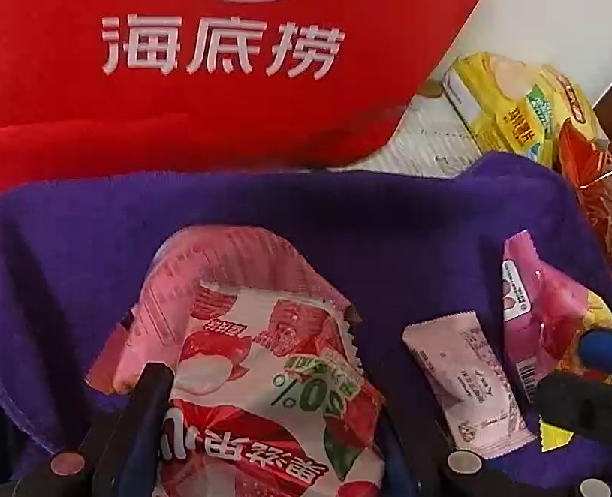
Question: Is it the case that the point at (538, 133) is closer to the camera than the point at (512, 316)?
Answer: No

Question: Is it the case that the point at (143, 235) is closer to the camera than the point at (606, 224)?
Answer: Yes

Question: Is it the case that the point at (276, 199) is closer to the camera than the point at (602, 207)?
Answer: Yes

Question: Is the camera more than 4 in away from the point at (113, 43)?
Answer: Yes

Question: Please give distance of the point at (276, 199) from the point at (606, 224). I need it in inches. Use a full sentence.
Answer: The direct distance between the point at (276, 199) and the point at (606, 224) works out to 9.3 in.

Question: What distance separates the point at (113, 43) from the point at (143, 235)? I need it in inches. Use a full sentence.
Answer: Going straight from the point at (113, 43) to the point at (143, 235) covers 3.1 in.

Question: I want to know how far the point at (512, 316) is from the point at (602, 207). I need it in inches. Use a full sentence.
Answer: The vector from the point at (512, 316) to the point at (602, 207) has a length of 5.4 in.

